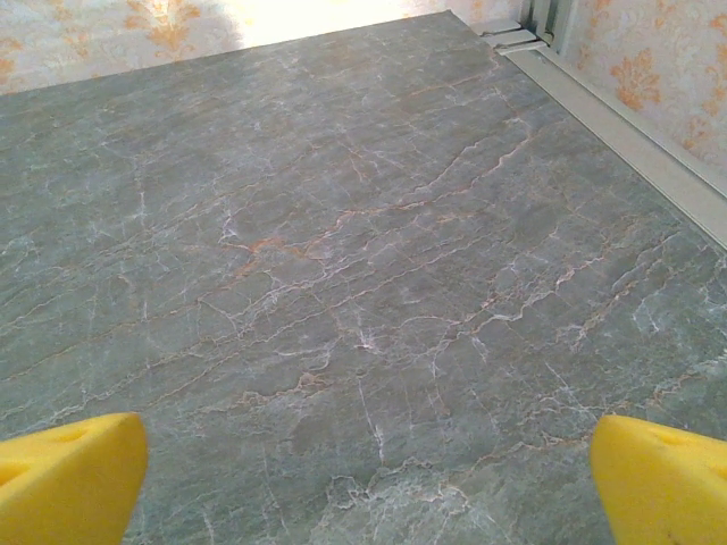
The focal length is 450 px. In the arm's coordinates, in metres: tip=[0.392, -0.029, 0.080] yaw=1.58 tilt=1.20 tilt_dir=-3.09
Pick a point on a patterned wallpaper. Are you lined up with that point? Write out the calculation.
Patterned wallpaper: at (53, 40)
Going straight down, the gripper lands at: (391, 517)
Error right in the picture: about -0.262 m
Error up in the picture: about 0.346 m
Picture right, in the arm's axes = (cos(yaw), sin(yaw)) = (cos(1.58), sin(1.58)) = (-0.009, 1.000)
Picture up, in the arm's axes = (-sin(yaw), cos(yaw)) = (-1.000, -0.009)
Move = error right * picture right + error up * picture up = -0.262 * (-0.009, 1.000) + 0.346 * (-1.000, -0.009) = (-0.344, -0.265) m
Goal = tip + move = (0.392, -0.029) + (-0.344, -0.265) = (0.048, -0.294) m
Distance to move = sqrt((-0.344)^2 + (-0.265)^2) = 0.434 m
Lined up (within 0.02 m)? 0.434 >= 0.02, so no
